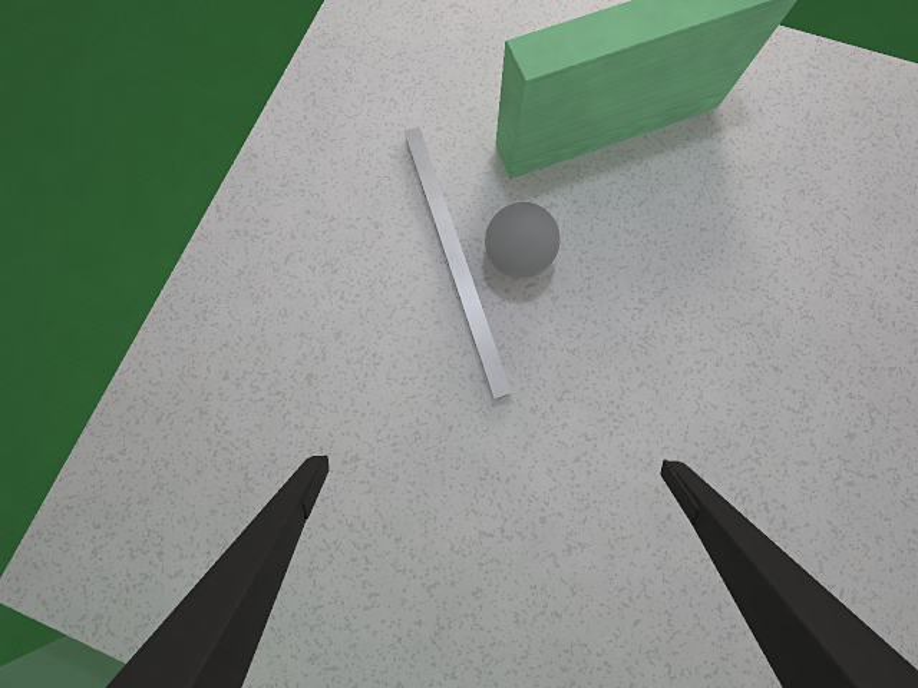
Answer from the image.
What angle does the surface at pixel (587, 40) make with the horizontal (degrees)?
0°
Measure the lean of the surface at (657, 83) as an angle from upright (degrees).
0°
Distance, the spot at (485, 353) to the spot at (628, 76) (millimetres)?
258 mm
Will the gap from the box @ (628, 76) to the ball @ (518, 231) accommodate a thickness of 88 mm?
no
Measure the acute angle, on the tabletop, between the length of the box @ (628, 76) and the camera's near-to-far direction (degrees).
74°
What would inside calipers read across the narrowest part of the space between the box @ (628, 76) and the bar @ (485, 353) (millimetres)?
69 mm
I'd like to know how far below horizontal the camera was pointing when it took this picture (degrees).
77°
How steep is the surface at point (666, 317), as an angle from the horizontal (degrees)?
0°
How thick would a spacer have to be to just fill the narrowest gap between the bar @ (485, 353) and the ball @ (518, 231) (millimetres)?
21 mm
